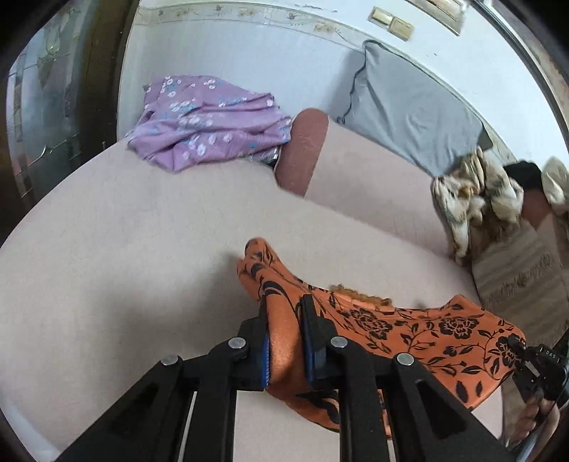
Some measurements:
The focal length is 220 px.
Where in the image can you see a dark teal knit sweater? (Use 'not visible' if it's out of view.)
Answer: not visible
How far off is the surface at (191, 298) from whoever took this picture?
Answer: 0.281 metres
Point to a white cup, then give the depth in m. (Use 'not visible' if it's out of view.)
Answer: not visible
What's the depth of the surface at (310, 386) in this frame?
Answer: 0.065 metres
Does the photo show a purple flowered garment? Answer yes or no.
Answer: yes
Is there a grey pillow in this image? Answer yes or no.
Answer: yes
